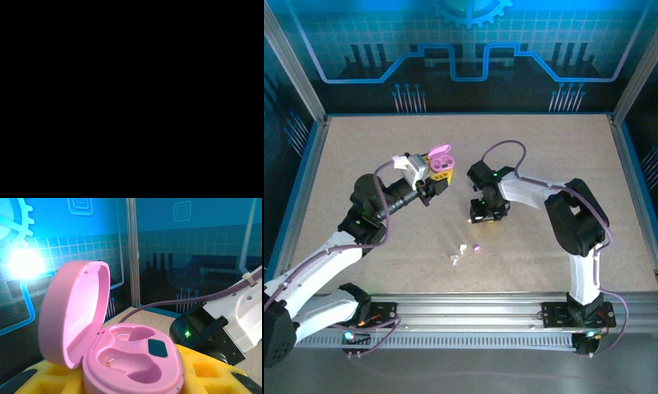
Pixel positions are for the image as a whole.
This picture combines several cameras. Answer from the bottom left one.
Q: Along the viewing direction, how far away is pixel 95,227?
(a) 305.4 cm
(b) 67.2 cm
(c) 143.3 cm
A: (b)
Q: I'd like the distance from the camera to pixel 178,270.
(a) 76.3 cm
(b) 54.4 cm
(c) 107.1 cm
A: (a)
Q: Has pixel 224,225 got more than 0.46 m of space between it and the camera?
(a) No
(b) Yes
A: (b)
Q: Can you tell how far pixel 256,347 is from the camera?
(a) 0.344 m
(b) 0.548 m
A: (b)
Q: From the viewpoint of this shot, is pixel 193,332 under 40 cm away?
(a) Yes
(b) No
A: (a)
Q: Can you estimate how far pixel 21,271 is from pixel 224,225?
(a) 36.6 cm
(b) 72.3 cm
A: (b)
